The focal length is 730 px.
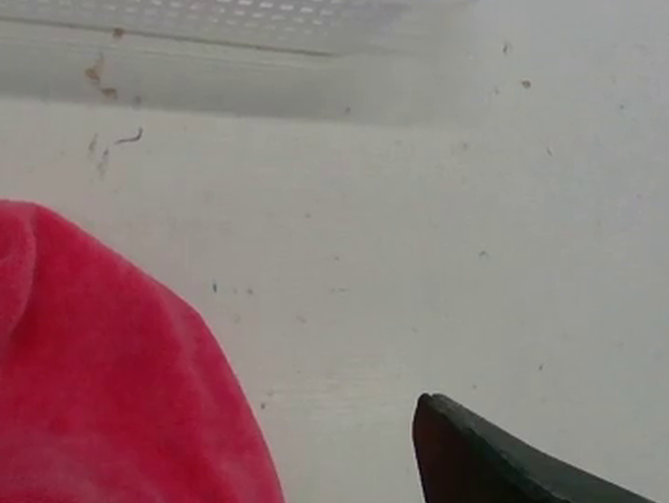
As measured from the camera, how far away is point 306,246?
1.271 ft

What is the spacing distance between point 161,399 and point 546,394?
217 millimetres

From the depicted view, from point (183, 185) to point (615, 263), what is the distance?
263 millimetres

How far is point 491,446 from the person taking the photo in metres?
0.12

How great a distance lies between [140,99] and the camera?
381 millimetres

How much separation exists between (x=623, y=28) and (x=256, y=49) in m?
0.27

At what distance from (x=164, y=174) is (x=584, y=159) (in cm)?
26.4

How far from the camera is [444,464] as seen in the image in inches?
5.17

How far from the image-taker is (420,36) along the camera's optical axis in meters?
0.46

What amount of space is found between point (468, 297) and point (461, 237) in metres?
0.04

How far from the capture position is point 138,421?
0.30 meters

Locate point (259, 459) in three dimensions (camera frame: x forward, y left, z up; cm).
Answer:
(31.6, 3.3, -9.2)

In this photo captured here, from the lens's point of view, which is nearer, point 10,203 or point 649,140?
point 10,203

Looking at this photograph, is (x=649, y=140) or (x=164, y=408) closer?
(x=164, y=408)

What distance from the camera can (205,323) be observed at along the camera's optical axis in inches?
13.94

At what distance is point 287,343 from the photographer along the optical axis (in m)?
0.37

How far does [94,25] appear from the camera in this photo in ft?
1.25

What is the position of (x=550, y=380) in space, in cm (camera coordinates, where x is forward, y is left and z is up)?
(41.5, -11.8, -7.2)

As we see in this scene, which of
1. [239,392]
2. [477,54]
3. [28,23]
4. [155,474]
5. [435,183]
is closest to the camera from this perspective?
[155,474]

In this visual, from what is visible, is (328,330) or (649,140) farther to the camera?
(649,140)

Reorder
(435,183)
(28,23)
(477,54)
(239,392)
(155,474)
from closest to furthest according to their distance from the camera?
(155,474)
(239,392)
(28,23)
(435,183)
(477,54)

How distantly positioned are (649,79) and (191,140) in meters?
0.32

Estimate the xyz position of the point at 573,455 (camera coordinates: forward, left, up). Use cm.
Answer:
(40.5, -12.8, -11.1)
